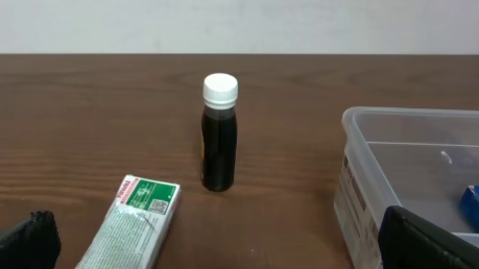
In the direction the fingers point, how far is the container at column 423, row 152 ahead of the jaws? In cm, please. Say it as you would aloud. eighteen centimetres
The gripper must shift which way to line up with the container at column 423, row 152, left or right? right
